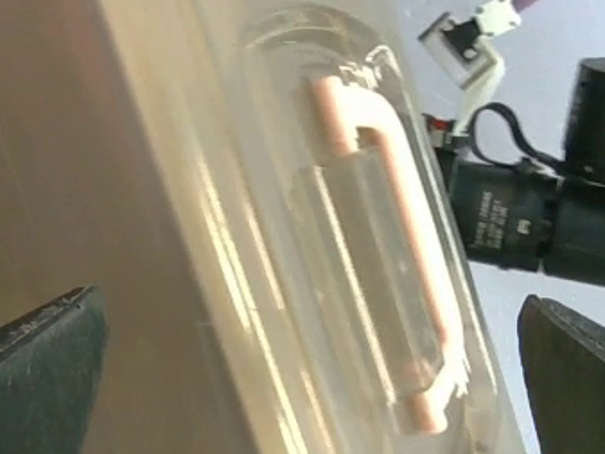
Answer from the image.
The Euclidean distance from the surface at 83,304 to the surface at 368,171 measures 12.7cm.
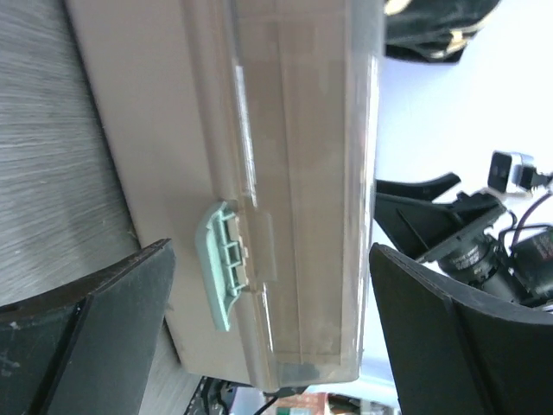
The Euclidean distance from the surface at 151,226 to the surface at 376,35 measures 22.7cm.
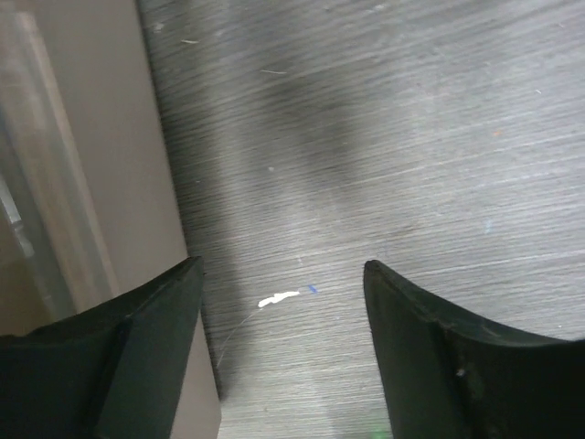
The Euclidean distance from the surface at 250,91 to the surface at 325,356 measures 18.9cm.
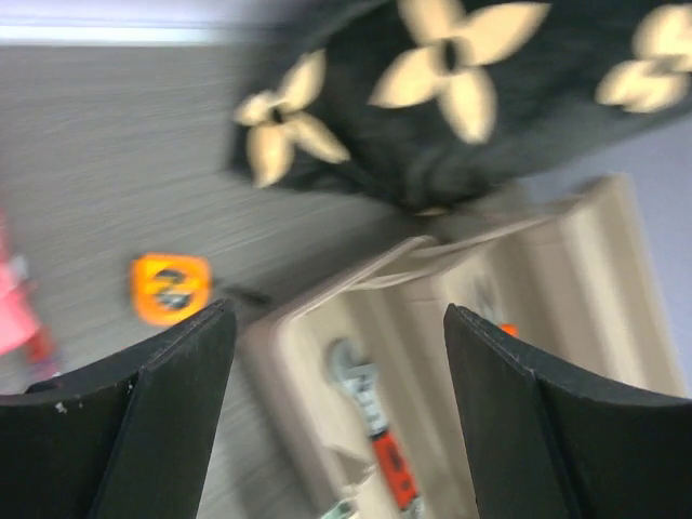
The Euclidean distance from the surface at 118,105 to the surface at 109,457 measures 39.3cm.
